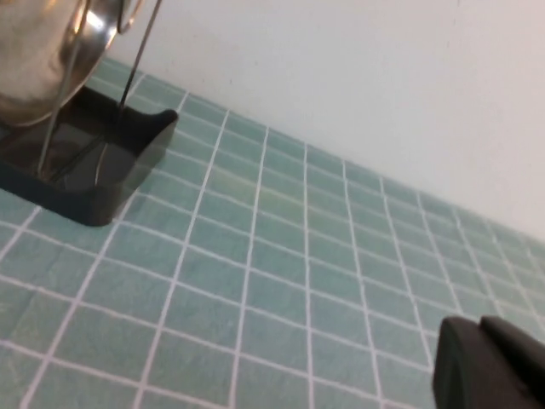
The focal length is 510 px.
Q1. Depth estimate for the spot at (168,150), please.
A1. 0.442 m

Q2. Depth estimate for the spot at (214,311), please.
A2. 0.318 m

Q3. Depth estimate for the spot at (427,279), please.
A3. 0.457 m

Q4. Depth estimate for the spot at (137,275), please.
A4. 0.315 m

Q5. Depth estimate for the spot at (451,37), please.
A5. 0.510 m

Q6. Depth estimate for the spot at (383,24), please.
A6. 0.507 m

